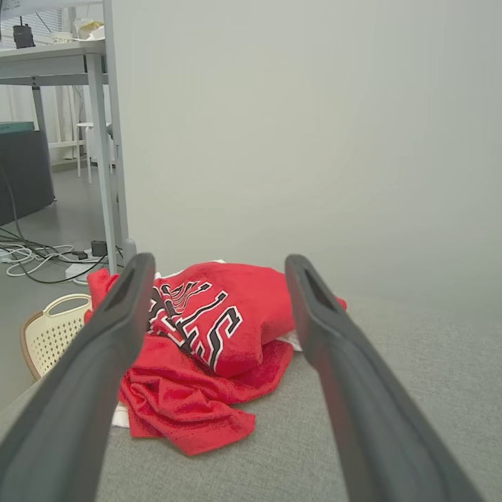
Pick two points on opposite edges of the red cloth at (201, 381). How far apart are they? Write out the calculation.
Actual size ≈ 17.0 cm
Edge pixels: (180, 448), (241, 264)
Apparent size = √((241 - 180)² + (448 - 264)²) = 194 px
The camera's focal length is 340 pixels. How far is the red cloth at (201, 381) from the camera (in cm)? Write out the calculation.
Distance from the camera = focal length × actual size / apparent size = 340 × 17.0 / 194 = 29.8 cm
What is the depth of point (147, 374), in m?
0.278
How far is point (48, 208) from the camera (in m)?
2.051
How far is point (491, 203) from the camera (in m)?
0.614
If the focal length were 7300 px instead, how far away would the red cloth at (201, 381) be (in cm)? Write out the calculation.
Distance from the camera = focal length × actual size / apparent size = 7300 × 17.0 / 194 = 639.7 cm
